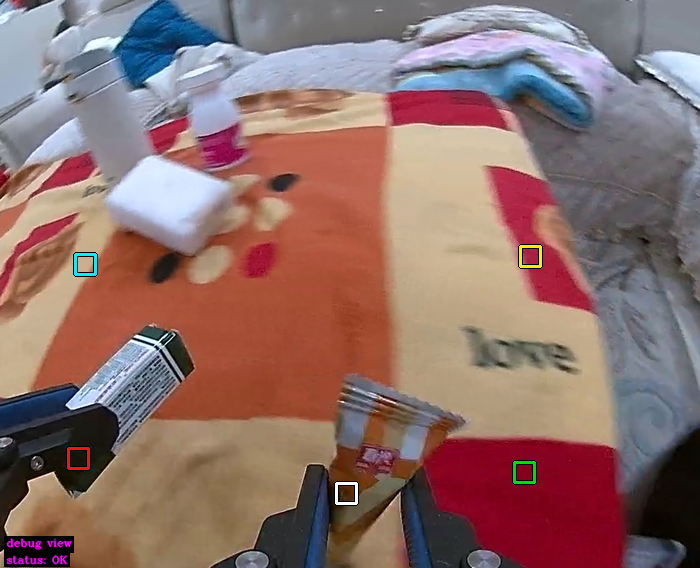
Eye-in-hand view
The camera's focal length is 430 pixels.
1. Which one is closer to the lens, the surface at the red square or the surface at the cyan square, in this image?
The surface at the red square
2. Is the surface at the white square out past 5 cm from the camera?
Yes
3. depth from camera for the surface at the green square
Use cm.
15.6 cm
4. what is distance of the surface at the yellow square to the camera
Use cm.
25.2 cm
